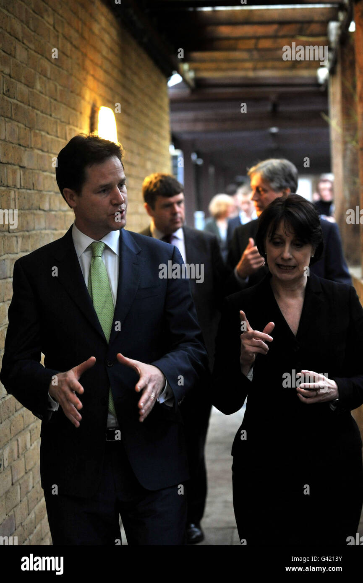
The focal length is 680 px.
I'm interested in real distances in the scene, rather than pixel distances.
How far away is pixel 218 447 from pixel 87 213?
3979 mm

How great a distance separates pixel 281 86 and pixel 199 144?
24.5ft

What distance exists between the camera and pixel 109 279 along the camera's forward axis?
7.13 ft

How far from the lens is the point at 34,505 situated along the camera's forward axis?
3258 mm

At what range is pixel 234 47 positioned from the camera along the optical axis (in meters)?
8.02

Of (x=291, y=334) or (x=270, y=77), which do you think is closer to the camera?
(x=291, y=334)

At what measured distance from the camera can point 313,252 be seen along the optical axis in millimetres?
2238

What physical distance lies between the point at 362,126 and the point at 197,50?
362 centimetres

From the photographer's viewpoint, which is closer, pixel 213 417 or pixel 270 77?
pixel 213 417

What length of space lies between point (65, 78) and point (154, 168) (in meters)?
3.45

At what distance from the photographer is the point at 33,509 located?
3240mm

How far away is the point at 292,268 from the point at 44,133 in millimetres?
1761

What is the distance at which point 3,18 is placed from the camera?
2.83m

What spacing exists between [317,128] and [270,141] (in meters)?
3.00

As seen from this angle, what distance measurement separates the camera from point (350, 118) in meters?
8.07

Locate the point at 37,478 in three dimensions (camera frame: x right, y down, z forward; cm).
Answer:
(-70, 91, 333)

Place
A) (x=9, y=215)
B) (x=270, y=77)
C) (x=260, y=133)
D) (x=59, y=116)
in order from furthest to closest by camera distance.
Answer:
(x=260, y=133) → (x=270, y=77) → (x=59, y=116) → (x=9, y=215)

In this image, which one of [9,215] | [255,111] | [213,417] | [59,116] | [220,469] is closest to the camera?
[9,215]

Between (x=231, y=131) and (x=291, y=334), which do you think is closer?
(x=291, y=334)

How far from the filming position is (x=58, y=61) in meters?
3.72

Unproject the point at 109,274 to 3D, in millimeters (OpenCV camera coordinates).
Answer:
(-230, -53, 2189)

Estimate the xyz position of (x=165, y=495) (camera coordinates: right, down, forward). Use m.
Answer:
(-0.05, 0.64, 2.13)
